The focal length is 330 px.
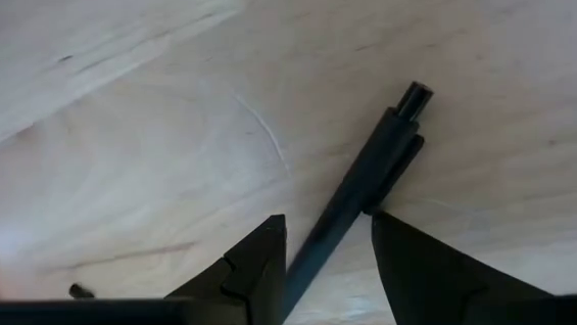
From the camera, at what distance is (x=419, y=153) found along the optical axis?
0.095 m

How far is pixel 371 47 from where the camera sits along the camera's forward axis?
9.2cm

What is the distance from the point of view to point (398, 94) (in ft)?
0.308

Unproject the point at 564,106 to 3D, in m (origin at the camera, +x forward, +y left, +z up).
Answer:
(0.083, -0.071, 0.014)

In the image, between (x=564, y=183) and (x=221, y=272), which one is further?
(x=564, y=183)

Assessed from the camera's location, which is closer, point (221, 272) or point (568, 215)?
point (221, 272)

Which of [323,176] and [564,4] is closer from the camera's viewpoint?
[564,4]

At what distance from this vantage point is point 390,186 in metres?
0.096

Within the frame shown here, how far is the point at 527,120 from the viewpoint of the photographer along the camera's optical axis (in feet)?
0.284

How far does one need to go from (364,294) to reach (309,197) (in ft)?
0.126

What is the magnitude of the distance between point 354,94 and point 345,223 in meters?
0.039

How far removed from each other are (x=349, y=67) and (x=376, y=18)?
0.015 metres

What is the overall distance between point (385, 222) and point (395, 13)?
57 mm

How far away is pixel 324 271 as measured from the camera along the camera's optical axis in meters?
0.114

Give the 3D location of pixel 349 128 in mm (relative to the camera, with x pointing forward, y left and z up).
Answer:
(101, -19, 11)

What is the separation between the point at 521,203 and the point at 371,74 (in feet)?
0.191

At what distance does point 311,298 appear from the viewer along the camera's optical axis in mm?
119

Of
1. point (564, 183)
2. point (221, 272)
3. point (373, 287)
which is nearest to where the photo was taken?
point (221, 272)

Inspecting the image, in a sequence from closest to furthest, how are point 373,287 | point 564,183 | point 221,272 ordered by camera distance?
point 221,272 → point 564,183 → point 373,287

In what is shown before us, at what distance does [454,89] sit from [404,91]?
13 millimetres

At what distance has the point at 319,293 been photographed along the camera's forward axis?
0.386 feet

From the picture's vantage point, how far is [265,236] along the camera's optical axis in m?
0.086

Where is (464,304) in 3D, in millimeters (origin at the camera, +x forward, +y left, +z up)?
(56, -31, -25)
